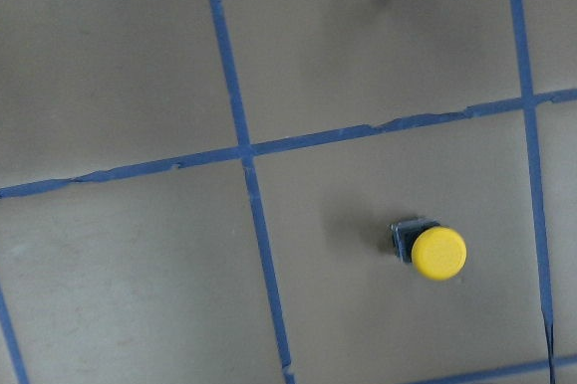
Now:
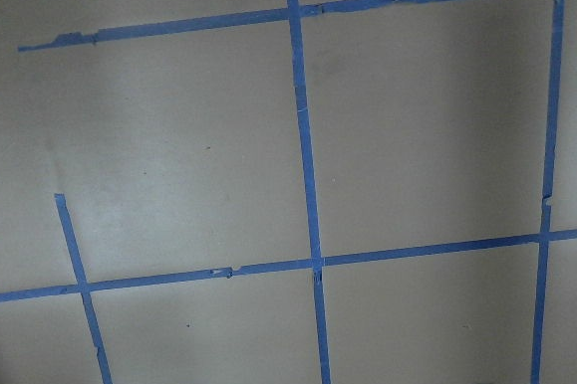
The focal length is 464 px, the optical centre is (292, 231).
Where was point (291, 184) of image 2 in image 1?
out of view
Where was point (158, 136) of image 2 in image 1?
out of view
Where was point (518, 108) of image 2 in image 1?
[230, 277]
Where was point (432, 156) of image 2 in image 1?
[147, 332]
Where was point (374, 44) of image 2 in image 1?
[59, 224]
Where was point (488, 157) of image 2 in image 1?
[209, 329]
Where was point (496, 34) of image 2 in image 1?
[188, 205]
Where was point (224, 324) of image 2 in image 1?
out of view
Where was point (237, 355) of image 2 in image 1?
out of view
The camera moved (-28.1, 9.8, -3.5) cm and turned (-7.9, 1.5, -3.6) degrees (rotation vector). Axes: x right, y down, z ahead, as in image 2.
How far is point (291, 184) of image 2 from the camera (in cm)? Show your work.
In image 1: out of view, so can't triangulate
Estimated depth ≈ 46.0 cm
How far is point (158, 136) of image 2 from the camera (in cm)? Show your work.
In image 1: out of view, so can't triangulate
Estimated depth ≈ 44.3 cm
